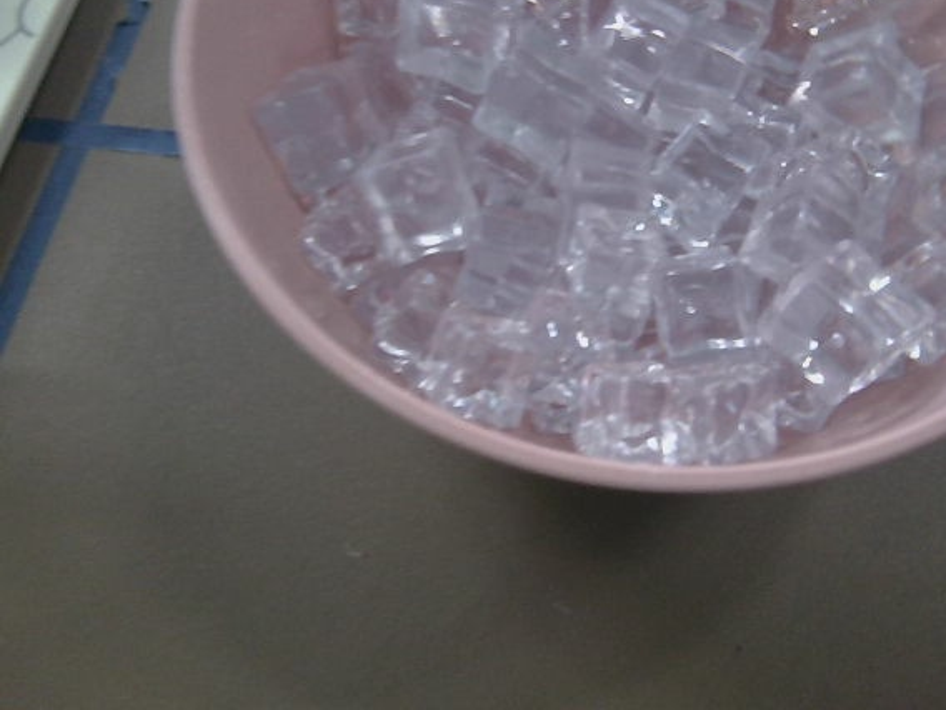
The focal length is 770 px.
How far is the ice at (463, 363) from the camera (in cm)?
16.9
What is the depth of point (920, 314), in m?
0.16
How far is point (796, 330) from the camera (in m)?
0.17
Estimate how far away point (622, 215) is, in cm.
18.8
